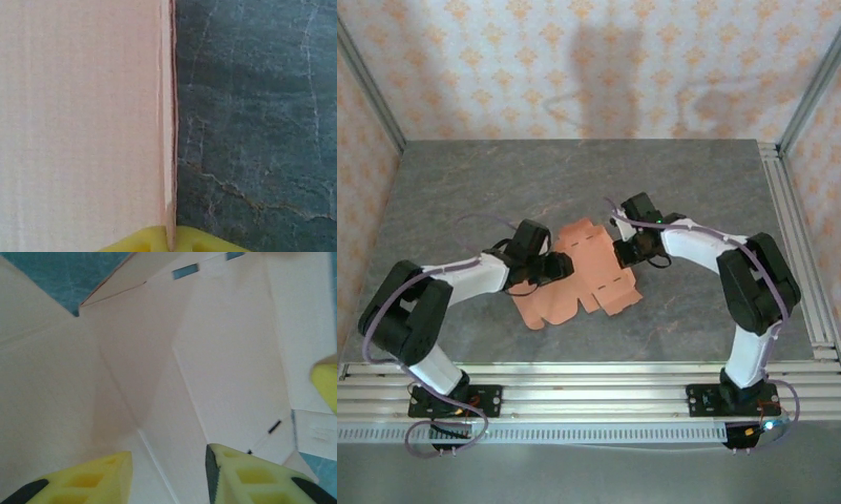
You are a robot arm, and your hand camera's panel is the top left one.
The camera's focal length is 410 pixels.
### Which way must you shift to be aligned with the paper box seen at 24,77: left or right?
Left, I think.

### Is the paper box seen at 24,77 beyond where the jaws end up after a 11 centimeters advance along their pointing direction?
no

